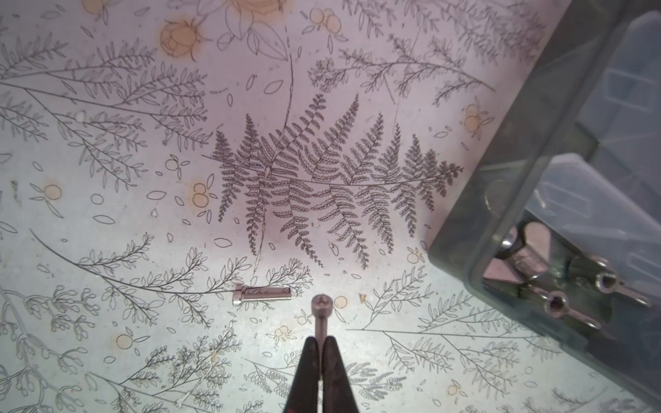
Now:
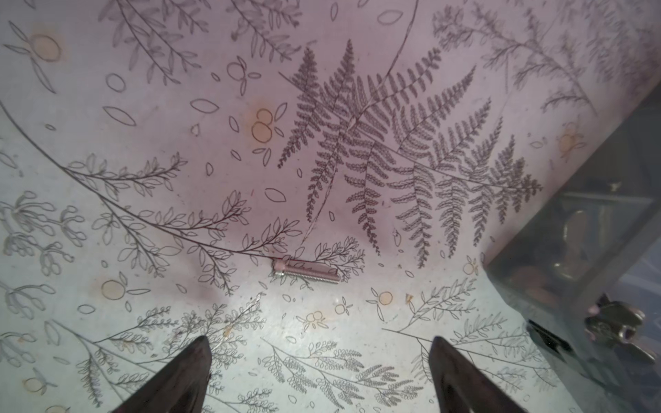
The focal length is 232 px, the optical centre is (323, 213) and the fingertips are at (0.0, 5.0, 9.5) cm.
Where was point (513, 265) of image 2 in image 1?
[451, 245]
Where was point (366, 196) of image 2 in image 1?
[296, 223]
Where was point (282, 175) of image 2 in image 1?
[224, 226]
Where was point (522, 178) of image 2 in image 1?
[438, 166]
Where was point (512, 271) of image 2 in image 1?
[451, 250]
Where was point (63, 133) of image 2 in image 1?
[72, 241]
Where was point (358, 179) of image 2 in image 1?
[285, 212]
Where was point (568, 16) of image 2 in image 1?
[430, 25]
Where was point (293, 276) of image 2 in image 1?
[253, 301]
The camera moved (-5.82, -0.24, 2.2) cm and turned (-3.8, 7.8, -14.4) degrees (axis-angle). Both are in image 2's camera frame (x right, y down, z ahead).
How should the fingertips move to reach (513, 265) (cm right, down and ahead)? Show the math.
Same point in image 1: (451, 245)
Lens distortion: small
Corrected for the turn = (451, 245) rotated by (3.8, -7.8, 14.4) degrees = (403, 253)
Disparity in x = 403 − 513 = -110 px
Pixels from centre = 403 − 323 = 80 px
Depth = (focal length × move right − pixels from centre × move ahead) / disparity = (232 × (-5.82) − 80 × 2.2) / (-110) = (-1350.24 − 176) / (-110) = -1526.24 / (-110) = 13.9 cm
Right of the camera ≈ 11.5 cm
Down from the camera ≈ 2.9 cm
Offset = (right, down, depth) − fingertips = (11.5, 2.9, 13.9) − (0.0, 5.0, 9.5) = (11.5, -2.1, 4.4) cm
Between the fingers? no
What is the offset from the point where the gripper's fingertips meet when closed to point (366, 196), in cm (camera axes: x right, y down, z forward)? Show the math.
Same point in image 1: (296, 223)
Lens distortion: small
Corrected for the turn = (296, 223) rotated by (3.8, -7.8, 14.4) degrees = (264, 197)
Disparity in x = 264 − 366 = -102 px
Pixels from centre = 264 − 323 = -59 px
Depth = (focal length × move right − pixels from centre × move ahead) / disparity = (232 × (-5.82) − (-59) × 2.2) / (-102) = (-1350.24 − (-129.8)) / (-102) = -1220.44 / (-102) = 12.0 cm
Right of the camera = (x − centre x) × depth / focal length = (366 − 323) × 12.0 / 232 = 2.2 cm
Down from the camera = (y − centre y) × depth / focal length = (196 − 213) × 12.0 / 232 = -0.9 cm
Offset = (right, down, depth) − fingertips = (2.2, -0.9, 12.0) − (0.0, 5.0, 9.5) = (2.2, -5.9, 2.5) cm
Between the fingers? no
